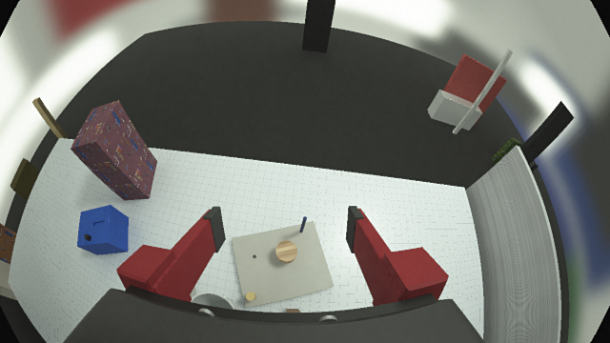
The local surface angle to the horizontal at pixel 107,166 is 90°.
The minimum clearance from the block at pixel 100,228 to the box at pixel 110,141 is 4 cm.
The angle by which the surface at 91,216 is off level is 0°.
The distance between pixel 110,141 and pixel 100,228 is 17 cm.
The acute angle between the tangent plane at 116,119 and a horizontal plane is 90°.
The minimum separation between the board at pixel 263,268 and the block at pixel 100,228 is 24 cm.
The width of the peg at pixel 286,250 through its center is 3 cm.
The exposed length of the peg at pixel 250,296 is 3 cm.
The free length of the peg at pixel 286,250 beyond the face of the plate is 3 cm.
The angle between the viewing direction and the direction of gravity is 33°.
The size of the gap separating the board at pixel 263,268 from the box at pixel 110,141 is 22 cm.
